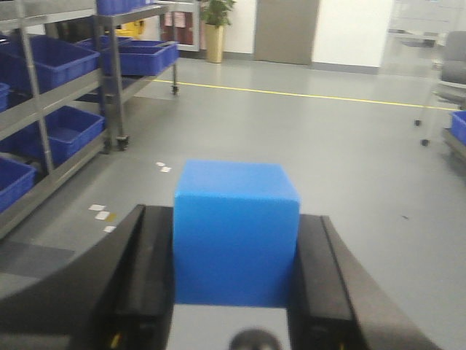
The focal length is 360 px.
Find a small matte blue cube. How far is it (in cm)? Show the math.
Position in the image: (237, 218)
Endpoints: (174, 231), (296, 237)
Apparent span = √((296 − 174)² + (237 − 231)²) = 122 px
Actual span ≈ 3.2 cm
Distance = focal length × actual span ÷ apparent span = 360 × 3.2 ÷ 122 = 9.4 cm
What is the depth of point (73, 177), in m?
2.163
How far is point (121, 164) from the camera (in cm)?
233.5
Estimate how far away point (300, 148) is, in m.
2.628
